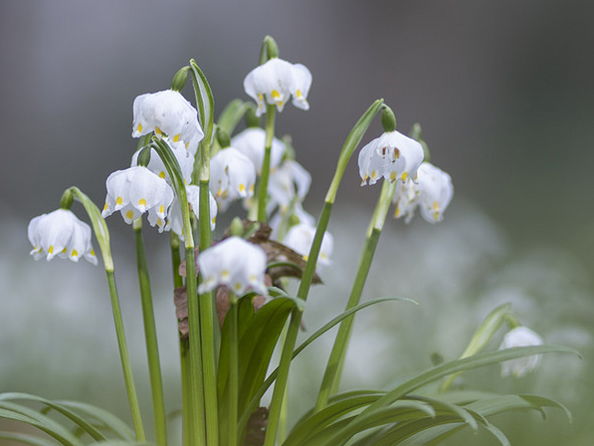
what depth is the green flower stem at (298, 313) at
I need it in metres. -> Close to 0.376 m.
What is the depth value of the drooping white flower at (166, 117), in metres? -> The camera is 0.359 m from the drooping white flower at (166, 117).
